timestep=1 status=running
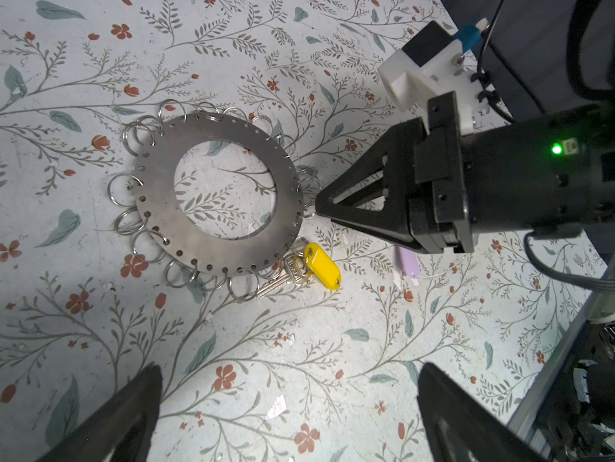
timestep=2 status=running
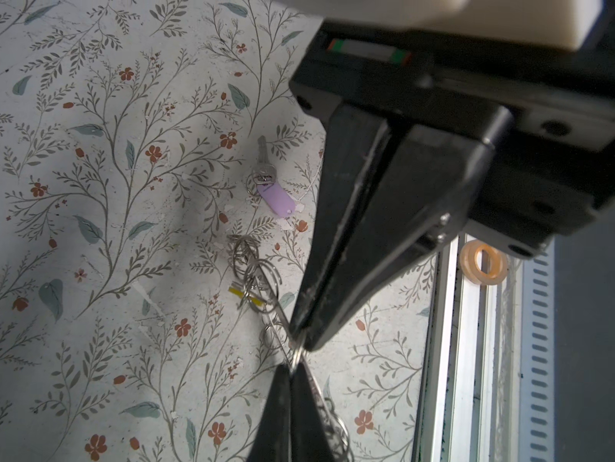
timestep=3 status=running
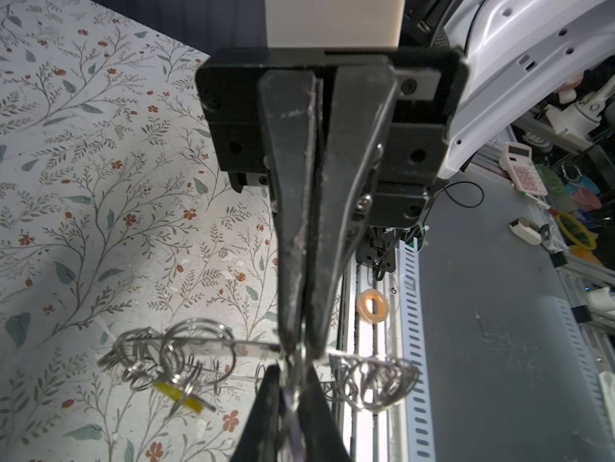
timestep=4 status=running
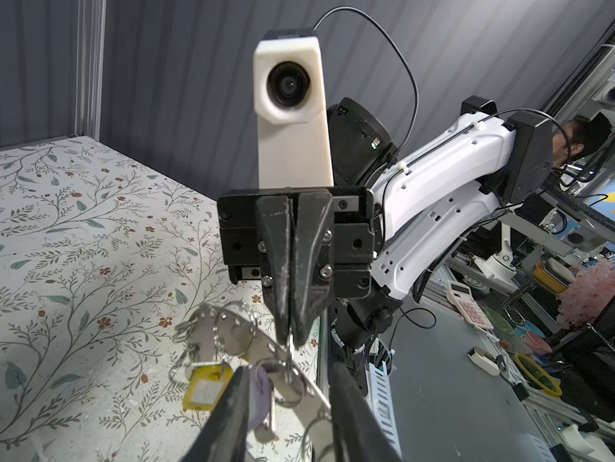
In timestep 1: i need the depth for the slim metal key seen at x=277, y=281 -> 215 millimetres
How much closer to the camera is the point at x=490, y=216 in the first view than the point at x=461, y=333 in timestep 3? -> 294 millimetres
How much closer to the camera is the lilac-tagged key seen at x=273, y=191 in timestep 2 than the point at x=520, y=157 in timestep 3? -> 524 millimetres
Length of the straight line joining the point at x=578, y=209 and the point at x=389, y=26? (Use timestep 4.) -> 497 millimetres
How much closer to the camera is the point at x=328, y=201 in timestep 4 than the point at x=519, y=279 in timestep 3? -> 411 millimetres
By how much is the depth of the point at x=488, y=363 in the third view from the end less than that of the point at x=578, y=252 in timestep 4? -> 396 millimetres
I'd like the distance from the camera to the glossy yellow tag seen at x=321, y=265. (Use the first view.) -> 221 millimetres
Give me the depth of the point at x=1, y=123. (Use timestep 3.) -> 326 millimetres
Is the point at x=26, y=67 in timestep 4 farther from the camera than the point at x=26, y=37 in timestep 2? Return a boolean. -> true
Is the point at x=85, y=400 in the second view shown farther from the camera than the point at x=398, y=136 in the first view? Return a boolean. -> true
